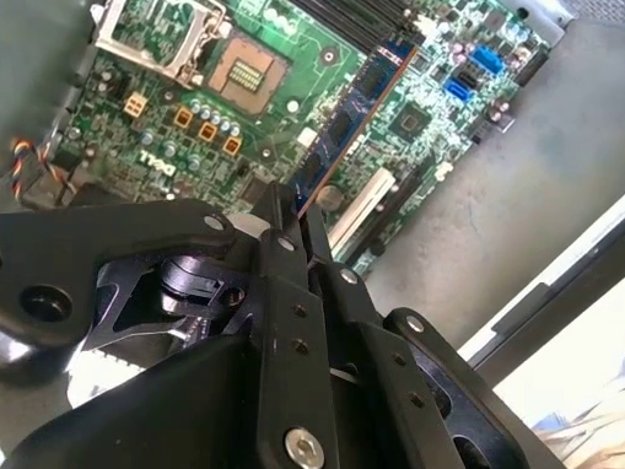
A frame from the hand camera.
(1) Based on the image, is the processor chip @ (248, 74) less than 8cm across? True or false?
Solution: true
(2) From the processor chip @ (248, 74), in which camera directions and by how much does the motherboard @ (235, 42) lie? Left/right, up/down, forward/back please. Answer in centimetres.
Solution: 0.8cm to the left, 1.6cm up, 1.2cm back
